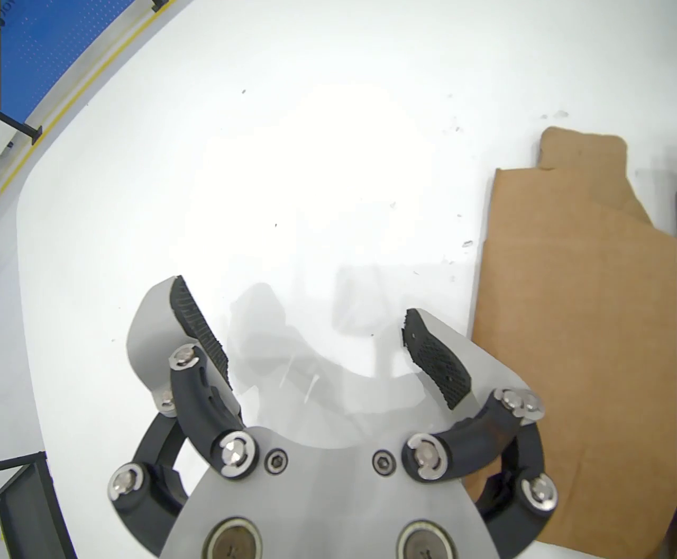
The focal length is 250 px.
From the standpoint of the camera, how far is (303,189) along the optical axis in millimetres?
149

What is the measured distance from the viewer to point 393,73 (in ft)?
0.486

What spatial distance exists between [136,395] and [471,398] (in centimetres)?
18.4

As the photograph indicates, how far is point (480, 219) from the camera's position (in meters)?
0.118

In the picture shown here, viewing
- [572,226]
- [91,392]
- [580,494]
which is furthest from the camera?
[91,392]

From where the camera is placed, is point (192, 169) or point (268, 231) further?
point (192, 169)

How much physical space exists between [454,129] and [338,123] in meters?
0.066

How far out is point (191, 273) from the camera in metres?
0.159

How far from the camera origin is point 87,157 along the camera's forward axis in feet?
0.728

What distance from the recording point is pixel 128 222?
0.185 m

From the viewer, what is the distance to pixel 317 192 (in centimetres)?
14.6

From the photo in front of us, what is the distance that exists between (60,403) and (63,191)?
0.192 metres

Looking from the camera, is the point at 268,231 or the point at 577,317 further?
the point at 268,231

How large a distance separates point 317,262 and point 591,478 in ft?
0.482

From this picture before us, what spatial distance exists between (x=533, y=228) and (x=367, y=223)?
0.076m

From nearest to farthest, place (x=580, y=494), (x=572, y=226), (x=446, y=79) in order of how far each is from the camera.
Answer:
1. (x=580, y=494)
2. (x=572, y=226)
3. (x=446, y=79)

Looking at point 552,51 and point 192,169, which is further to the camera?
point 192,169

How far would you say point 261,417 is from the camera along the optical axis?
0.128m

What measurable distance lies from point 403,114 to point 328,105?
4.8cm

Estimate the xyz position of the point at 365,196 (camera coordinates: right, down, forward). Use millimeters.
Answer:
(19, -49, 137)

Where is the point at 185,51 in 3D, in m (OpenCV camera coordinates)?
(-0.132, -0.214, 0.214)

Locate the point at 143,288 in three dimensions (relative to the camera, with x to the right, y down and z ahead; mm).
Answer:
(-126, 2, 167)

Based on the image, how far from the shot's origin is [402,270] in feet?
0.405
